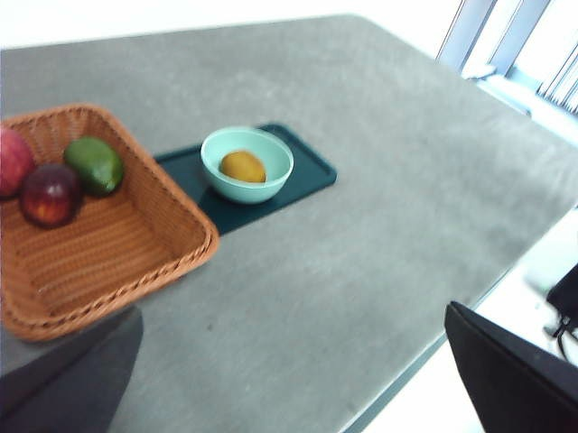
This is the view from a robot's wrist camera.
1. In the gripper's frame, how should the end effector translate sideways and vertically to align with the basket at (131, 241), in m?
Left 0.187 metres; down 0.118 metres
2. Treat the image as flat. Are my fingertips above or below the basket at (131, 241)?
Below
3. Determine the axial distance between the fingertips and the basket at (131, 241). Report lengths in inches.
~12.6 inches
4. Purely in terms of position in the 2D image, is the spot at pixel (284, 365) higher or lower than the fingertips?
Lower
